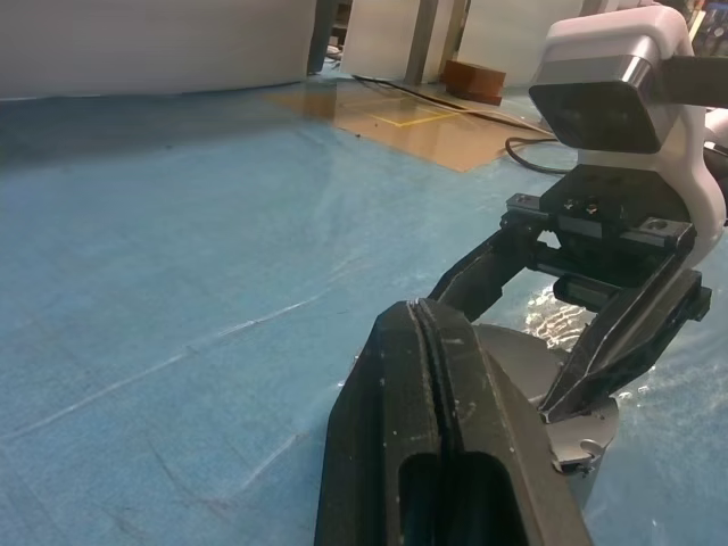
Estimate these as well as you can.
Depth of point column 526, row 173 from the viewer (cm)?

~55.7 cm

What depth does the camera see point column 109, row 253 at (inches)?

~10.9 in

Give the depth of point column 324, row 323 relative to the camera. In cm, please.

~24.6 cm

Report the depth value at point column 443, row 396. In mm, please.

~67 mm

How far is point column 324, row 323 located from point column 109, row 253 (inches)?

~5.8 in

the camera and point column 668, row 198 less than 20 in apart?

yes

